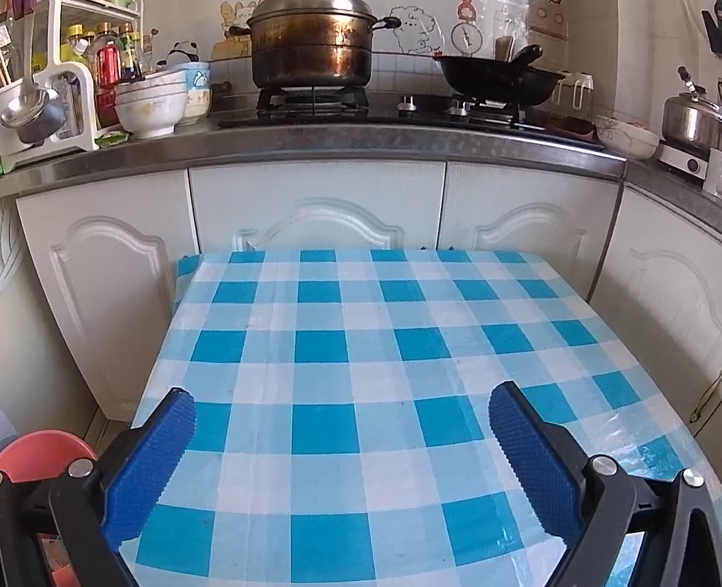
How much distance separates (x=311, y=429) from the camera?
30.0cm

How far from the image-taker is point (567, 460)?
7.1 cm

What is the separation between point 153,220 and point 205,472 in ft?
1.475

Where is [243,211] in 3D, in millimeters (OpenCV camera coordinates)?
(-186, -131, 551)

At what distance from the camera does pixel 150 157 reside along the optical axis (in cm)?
46.0

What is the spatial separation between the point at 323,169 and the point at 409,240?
0.191 m

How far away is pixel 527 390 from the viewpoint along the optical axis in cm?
35.0

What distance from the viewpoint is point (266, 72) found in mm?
598

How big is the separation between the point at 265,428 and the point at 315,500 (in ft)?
0.269

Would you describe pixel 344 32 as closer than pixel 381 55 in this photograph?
Yes

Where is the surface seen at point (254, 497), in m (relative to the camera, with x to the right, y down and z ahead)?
(-0.078, 0.155, 0.237)

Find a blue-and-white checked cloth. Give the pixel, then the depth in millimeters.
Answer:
(347, 374), 360 millimeters

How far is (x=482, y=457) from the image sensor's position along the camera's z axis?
282 millimetres

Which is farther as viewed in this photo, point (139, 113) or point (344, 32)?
point (344, 32)

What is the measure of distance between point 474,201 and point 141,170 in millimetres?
554

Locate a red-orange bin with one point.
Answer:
(40, 455)

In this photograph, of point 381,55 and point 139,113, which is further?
point 381,55

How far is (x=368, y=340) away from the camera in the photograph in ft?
1.347

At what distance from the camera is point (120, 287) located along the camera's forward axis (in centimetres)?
58.9

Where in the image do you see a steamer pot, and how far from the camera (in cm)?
(312, 40), 54.5 cm
